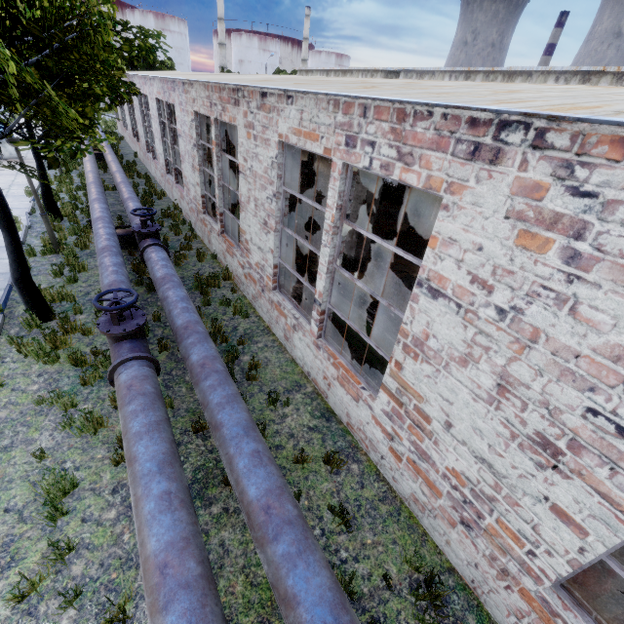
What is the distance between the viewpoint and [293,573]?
292 cm

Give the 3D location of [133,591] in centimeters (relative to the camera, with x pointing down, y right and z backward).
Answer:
(326, -209, -364)

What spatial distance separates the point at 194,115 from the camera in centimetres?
953

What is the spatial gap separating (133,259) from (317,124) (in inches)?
288

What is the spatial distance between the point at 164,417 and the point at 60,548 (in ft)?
5.82

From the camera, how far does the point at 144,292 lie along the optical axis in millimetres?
8742

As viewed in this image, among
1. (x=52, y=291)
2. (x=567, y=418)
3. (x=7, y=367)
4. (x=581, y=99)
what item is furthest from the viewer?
(x=52, y=291)

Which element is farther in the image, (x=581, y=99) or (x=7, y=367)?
(x=7, y=367)

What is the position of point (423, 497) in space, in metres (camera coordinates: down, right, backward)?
(2.61, 1.57, -4.39)

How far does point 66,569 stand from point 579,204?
638cm

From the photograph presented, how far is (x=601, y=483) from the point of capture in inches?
98.9

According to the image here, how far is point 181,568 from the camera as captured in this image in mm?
2848

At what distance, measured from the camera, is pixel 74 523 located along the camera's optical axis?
4.12 meters

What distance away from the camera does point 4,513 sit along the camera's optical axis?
13.5 feet

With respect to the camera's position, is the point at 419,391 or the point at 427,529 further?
the point at 427,529

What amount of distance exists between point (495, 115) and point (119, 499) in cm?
629

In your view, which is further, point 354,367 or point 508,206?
point 354,367

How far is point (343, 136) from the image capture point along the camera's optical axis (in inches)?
163

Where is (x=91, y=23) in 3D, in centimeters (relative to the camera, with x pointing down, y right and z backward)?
(-444, -341, -481)

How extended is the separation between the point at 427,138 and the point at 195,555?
466 cm

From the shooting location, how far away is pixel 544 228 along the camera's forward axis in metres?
2.46

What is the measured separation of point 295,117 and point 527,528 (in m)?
6.12

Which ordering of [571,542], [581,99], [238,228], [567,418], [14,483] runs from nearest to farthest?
[567,418]
[571,542]
[581,99]
[14,483]
[238,228]
